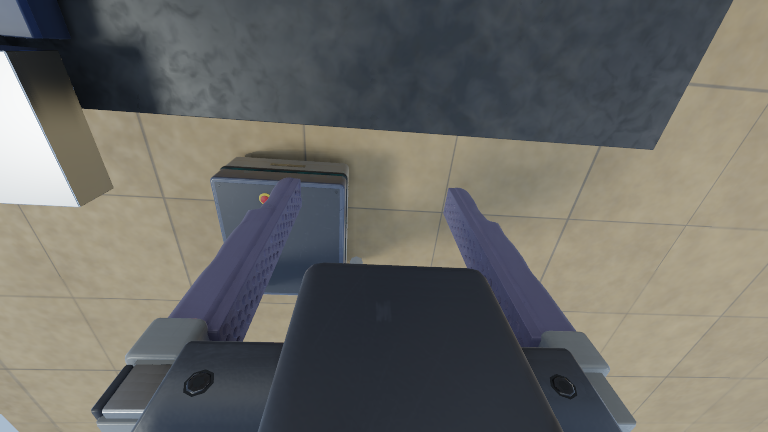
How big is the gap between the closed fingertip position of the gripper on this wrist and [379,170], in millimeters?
1190

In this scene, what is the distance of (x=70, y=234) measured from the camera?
4.729 ft

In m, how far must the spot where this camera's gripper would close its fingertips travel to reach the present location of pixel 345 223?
1.120

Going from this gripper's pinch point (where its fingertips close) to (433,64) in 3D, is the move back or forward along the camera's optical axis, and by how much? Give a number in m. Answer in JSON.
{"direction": "forward", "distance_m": 0.307}

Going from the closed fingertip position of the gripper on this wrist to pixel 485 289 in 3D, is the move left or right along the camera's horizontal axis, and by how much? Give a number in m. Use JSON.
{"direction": "right", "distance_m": 0.021}

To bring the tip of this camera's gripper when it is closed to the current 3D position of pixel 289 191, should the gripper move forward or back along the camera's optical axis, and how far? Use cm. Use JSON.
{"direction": "back", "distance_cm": 2.3}

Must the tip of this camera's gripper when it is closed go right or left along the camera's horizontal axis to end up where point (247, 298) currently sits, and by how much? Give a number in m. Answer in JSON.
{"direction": "left", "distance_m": 0.036}

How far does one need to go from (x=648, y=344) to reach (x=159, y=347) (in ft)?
9.321

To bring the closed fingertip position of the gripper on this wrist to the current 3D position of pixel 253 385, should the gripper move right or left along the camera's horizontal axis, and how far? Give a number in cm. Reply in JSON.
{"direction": "left", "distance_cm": 1.8}

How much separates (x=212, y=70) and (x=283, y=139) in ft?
2.661

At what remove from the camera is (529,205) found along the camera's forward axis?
1.462 meters

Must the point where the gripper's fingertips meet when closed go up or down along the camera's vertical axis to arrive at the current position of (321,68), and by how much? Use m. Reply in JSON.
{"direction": "up", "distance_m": 0.222}

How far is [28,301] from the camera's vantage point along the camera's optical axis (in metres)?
1.637

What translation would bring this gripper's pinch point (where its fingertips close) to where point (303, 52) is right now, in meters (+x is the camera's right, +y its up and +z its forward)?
(-0.119, 0.241, 0.291)

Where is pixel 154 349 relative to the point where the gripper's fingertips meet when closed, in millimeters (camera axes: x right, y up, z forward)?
(-45, -40, -103)

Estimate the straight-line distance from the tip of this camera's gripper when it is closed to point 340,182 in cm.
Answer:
95.6

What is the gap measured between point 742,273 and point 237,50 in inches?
107.11

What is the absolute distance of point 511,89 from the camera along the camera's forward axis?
1.634ft

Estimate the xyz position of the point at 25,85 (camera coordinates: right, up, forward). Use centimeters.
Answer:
(-44.5, 16.2, 37.0)

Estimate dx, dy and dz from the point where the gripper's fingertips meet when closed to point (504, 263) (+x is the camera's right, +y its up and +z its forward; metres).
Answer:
(0.049, -0.028, -0.061)
